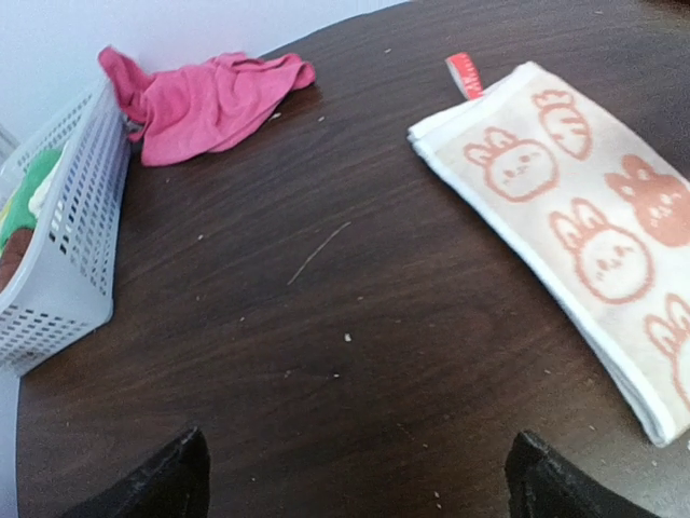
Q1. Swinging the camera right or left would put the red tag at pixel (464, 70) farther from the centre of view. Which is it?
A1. left

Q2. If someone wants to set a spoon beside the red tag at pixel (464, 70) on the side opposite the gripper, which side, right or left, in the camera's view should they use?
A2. right

